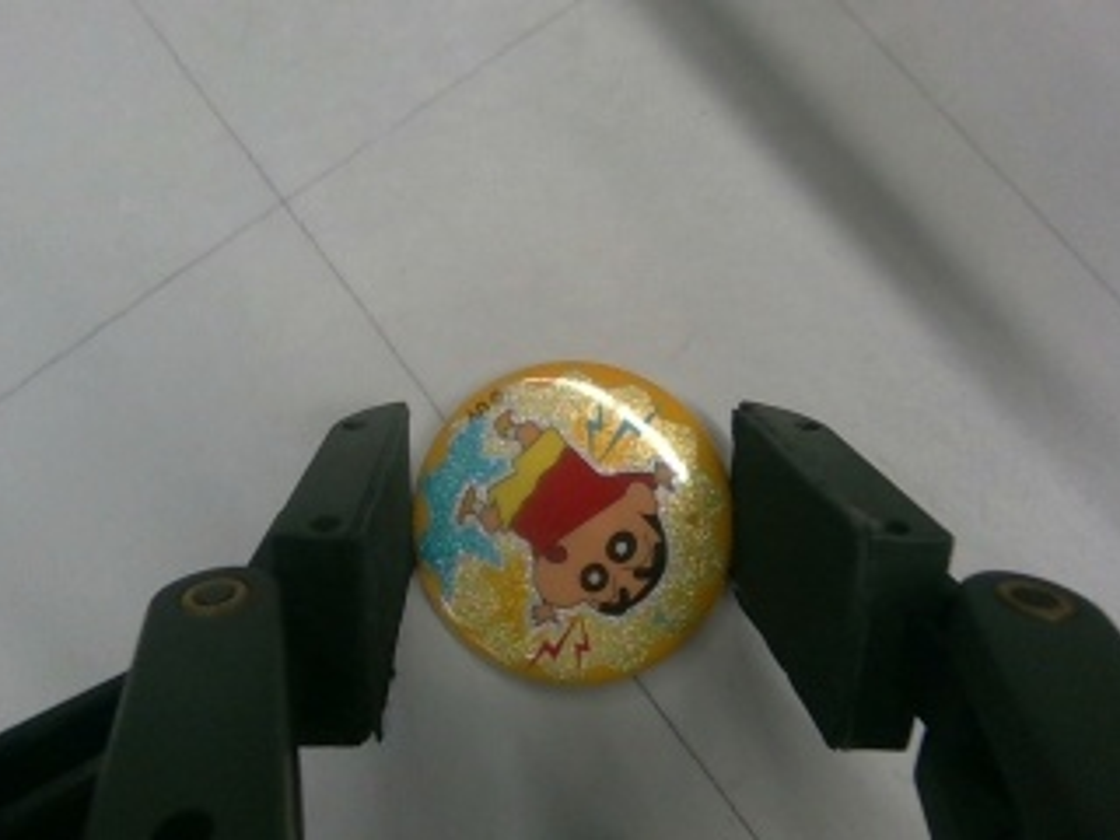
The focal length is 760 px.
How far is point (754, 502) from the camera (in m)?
0.085
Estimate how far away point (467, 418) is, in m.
0.089
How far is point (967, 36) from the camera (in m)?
0.122
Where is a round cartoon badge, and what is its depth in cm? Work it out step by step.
Position in the image: (572, 495)
Endpoints: (572, 365), (572, 680)
Apparent size = 680 − 365 = 315 px
True size ≈ 3.5 cm
Depth = focal length × true size ÷ apparent size = 760 × 3.5 ÷ 315 = 8.4 cm
